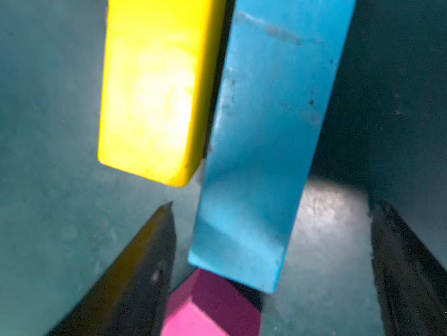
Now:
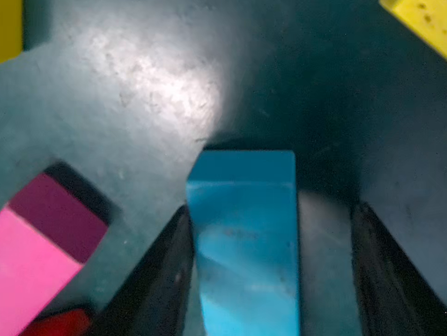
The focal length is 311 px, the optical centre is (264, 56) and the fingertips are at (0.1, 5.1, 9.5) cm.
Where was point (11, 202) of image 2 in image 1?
[194, 298]
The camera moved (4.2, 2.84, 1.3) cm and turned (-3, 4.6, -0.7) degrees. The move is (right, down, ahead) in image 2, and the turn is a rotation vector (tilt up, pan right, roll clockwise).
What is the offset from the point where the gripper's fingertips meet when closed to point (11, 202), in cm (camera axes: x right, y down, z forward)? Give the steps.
In image 1: (194, 298)
Lens distortion: small
With the camera's turn undone = (194, 298) rotated by (3, -4.6, 0.7) degrees = (168, 277)
Disparity in x = 168 - 11 = 157 px
Pixels from centre = 168 - 264 = -96 px
Depth = (focal length * move right - pixels from centre * move ahead) / disparity = (311 * 4.2 - (-96) * 1.3) / 157 = (1306.2 - (-124.8)) / 157 = 1431 / 157 = 9.1 cm
Right of the camera ~ -7.4 cm
Down from the camera ~ 4.0 cm
Offset = (right, down, depth) - fingertips = (-7.4, 4.0, 9.1) - (0.1, 5.1, 9.5) = (-7.5, -1.1, -0.4) cm
Between the fingers? no
